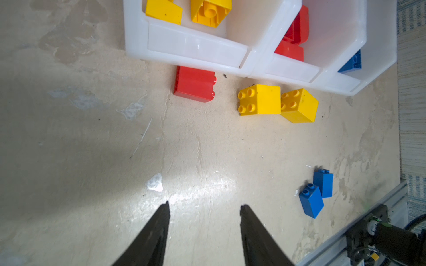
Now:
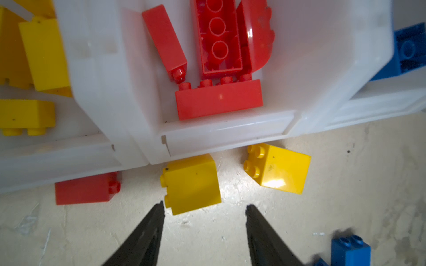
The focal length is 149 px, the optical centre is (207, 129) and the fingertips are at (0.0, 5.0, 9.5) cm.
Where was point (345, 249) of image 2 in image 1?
[323, 173]
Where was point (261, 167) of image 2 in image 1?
[296, 101]
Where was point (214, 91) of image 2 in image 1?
[286, 45]
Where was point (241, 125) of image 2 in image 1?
[300, 66]
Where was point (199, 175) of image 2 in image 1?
[273, 92]
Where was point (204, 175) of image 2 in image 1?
[275, 93]
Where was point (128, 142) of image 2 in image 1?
[261, 53]
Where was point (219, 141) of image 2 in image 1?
[285, 74]
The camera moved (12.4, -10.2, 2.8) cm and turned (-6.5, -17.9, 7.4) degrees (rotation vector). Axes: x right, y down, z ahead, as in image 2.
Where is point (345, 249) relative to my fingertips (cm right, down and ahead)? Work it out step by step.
Match in image 1: (323, 173)
Lens distortion: small
Corrected for the turn = (323, 173) rotated by (6.5, 17.9, -7.4) degrees = (427, 144)
Parallax in y = 144 - 249 = -105 px
Pixels from centre = 144 - 129 = 15 px
Depth = (focal length * move down - pixels from centre * move ahead) / parallax = (149 * (-10.2) - 15 * 2.8) / (-105) = (-1519.8 - 42) / (-105) = -1561.8 / (-105) = 14.9 cm
Right of the camera ~ 13.8 cm
Down from the camera ~ 11.2 cm
Offset = (right, down, depth) - fingertips = (13.8, 11.2, 14.9) - (0.0, 5.0, 9.5) = (13.8, 6.2, 5.4) cm
Between the fingers? no
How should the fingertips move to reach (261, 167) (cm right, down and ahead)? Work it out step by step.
Match in image 1: (296, 101)
Lens distortion: small
Corrected for the turn = (296, 101) rotated by (6.5, 17.9, -7.4) degrees = (375, 52)
Parallax in y = 52 - 167 = -115 px
Pixels from centre = 52 - 129 = -77 px
Depth = (focal length * move down - pixels from centre * move ahead) / parallax = (149 * (-10.2) - (-77) * 2.8) / (-115) = (-1519.8 - (-215.6)) / (-115) = -1304.2 / (-115) = 11.3 cm
Right of the camera ~ 4.1 cm
Down from the camera ~ 2.7 cm
Offset = (right, down, depth) - fingertips = (4.1, 2.7, 11.3) - (0.0, 5.0, 9.5) = (4.1, -2.3, 1.8) cm
Between the fingers? no
